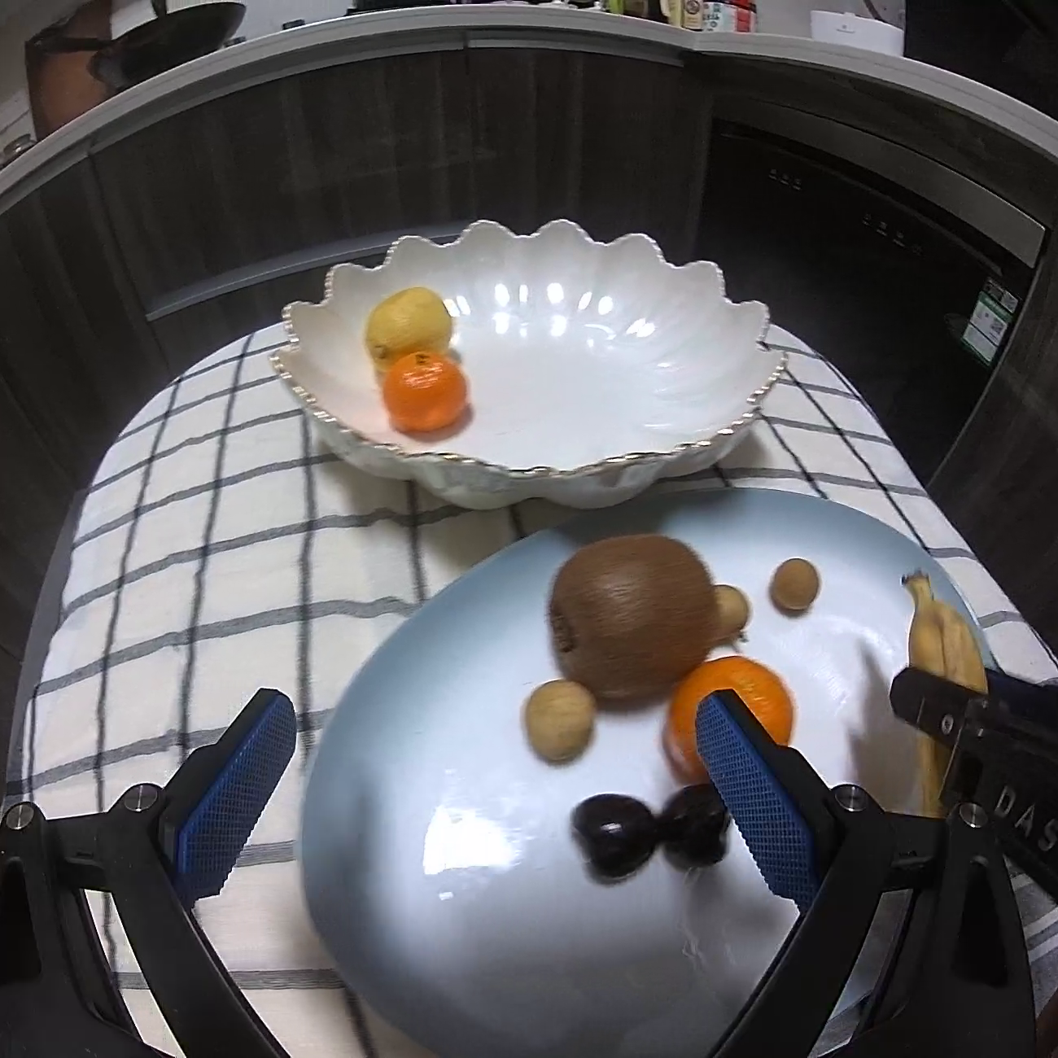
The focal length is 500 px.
Can you tell me if the white checked cloth located at (237, 560) is right or left of the kiwi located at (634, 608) in this shot? Answer: left
Is a gripper opening of 100 mm wide enough to fit around the kiwi? True or false? Answer: True
From the camera's viewpoint, does the lemon sit closer or farther than the kiwi? Answer: farther
From the camera's view, does the white scalloped bowl located at (612, 365) sit to the right or to the left of the white checked cloth located at (237, 560)? Answer: right
Looking at the frame, which way is the white checked cloth located at (237, 560) from the lemon, up or down? Answer: down
